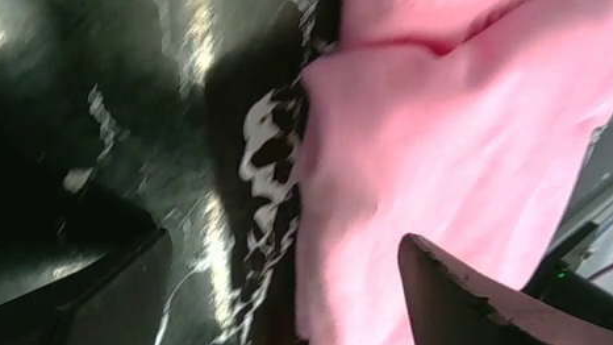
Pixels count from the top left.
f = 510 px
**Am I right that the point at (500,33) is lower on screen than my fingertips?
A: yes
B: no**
B

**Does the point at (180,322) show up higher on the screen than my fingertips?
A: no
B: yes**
A

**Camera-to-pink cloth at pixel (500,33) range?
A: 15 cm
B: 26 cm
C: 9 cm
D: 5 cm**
A

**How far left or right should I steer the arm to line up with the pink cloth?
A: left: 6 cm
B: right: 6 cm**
B

